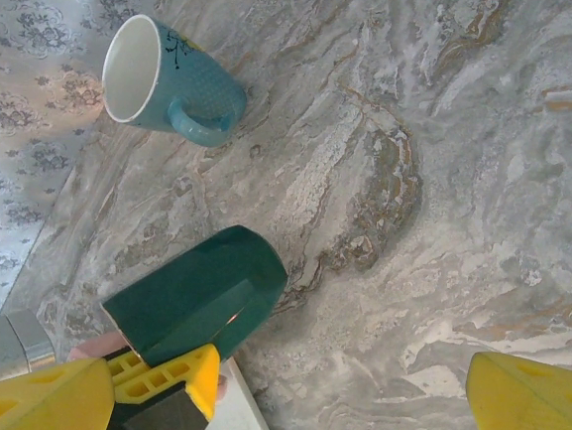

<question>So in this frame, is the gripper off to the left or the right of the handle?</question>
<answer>right</answer>
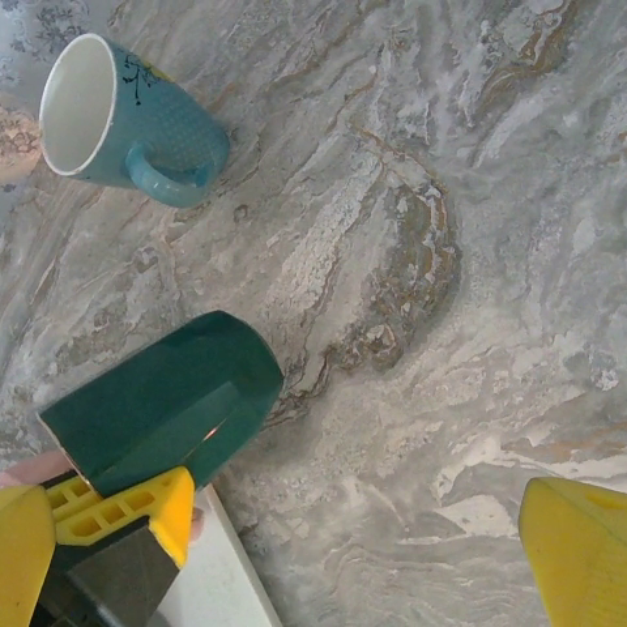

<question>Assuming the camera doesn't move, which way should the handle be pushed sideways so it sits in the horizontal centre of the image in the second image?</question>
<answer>right</answer>
